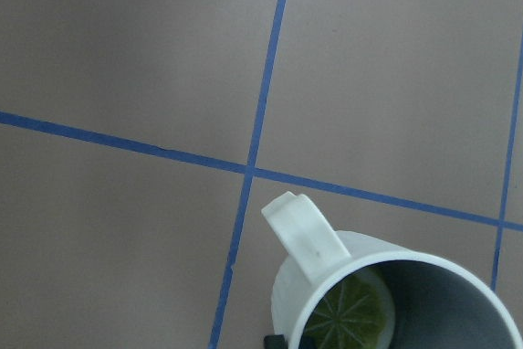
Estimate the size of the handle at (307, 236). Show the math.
Physical span: about 3.9 cm
Edges: (279, 197), (330, 268)
Apparent span = sqrt((330 - 279)^2 + (268 - 197)^2) = 87 px
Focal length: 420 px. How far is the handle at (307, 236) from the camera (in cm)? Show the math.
Depth = focal length * physical span / apparent span = 420 * 3.9 / 87 = 18.8 cm
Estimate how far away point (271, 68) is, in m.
0.48
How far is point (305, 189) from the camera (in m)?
0.48
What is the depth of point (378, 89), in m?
0.53
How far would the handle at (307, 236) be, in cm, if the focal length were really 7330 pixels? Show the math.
Depth = focal length * physical span / apparent span = 7330 * 3.9 / 87 = 328.6 cm
